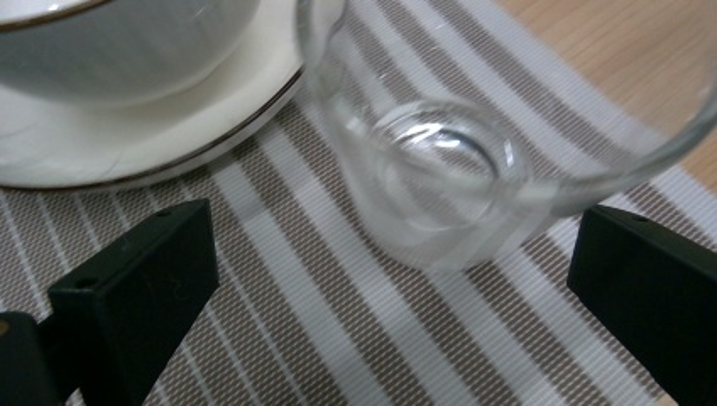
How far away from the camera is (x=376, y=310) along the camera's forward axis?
128mm

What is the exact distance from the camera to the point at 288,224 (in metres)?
0.14

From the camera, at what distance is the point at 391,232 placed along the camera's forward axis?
0.447 feet

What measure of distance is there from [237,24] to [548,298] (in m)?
0.14

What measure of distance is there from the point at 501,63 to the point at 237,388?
16.6cm

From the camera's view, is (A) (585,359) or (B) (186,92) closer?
(A) (585,359)

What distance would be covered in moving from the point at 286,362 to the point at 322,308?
0.02m

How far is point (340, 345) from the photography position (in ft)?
0.41

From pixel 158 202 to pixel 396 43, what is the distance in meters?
0.12

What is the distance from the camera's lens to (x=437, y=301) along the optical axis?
12.9 cm

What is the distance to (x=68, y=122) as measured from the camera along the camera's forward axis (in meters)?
0.15

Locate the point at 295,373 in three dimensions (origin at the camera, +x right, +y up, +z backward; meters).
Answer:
(-0.021, -0.057, -0.123)

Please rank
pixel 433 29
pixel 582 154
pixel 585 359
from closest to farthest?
pixel 585 359 → pixel 582 154 → pixel 433 29

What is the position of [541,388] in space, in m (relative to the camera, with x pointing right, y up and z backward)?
(0.059, -0.060, -0.118)

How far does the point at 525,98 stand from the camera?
15.5 centimetres

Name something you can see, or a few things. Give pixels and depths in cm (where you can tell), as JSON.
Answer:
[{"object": "clear glass", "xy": [440, 161]}, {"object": "white plate", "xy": [127, 137], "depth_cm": 14.8}, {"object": "striped placemat", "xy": [279, 288], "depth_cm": 13.2}, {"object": "white bowl", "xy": [109, 41], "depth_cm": 9.4}]

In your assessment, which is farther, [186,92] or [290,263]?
[186,92]

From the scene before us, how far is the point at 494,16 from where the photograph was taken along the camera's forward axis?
17.1 cm
